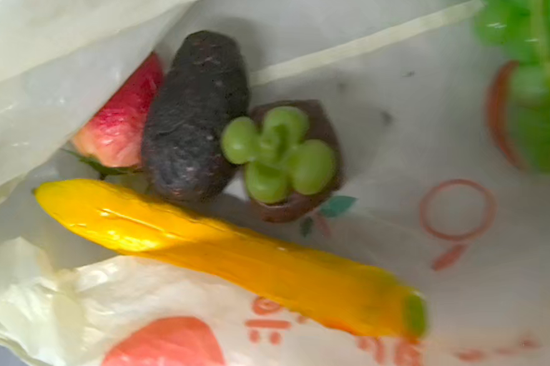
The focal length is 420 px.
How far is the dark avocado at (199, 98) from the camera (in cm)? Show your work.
Physical span ≈ 8.3 cm
Opposite edges: (179, 201), (213, 32)
Span in the image = √((213 - 179)² + (201 - 32)²) = 172 px
Distance from the camera = focal length · physical span / span in the image = 420 · 8.3 / 172 = 20.3 cm
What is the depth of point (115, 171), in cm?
22.8
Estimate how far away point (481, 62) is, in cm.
21.9
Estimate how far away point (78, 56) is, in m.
0.178
